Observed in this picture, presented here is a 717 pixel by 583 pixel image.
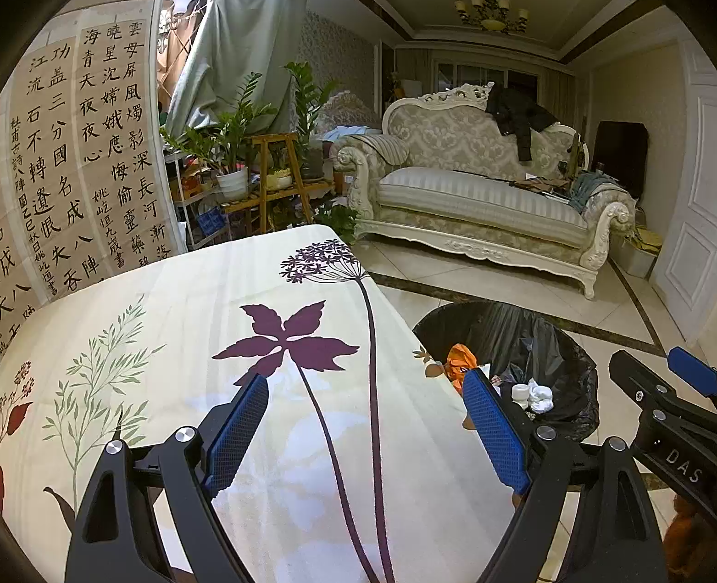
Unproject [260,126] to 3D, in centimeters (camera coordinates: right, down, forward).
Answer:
(-55.0, -92.7, 131.0)

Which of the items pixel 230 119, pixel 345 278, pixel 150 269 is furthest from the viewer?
pixel 230 119

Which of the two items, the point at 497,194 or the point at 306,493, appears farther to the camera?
the point at 497,194

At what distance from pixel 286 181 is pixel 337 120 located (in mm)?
2196

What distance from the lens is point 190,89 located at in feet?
2.911

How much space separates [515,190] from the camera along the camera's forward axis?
4.364 ft

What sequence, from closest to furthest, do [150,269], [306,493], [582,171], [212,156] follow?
[306,493], [150,269], [212,156], [582,171]

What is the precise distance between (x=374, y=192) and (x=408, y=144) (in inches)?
26.75

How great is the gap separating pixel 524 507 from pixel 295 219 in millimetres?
1507

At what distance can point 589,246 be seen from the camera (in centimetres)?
118.7

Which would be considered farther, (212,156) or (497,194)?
(497,194)

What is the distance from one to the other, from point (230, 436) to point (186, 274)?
38.1 cm

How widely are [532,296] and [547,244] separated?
12.26 inches

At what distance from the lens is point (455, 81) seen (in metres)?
4.032

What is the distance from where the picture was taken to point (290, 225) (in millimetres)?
1426

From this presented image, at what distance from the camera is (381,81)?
3867 mm

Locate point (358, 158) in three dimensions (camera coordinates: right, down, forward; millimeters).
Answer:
(0, -775, 1515)

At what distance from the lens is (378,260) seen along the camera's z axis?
5.395 feet

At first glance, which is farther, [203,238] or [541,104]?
[541,104]

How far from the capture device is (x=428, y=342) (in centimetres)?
39.2

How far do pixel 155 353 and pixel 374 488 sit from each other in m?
0.256

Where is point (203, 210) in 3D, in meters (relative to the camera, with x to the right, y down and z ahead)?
(-0.820, -0.432, 1.291)

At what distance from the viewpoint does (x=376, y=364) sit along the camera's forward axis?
0.233 meters
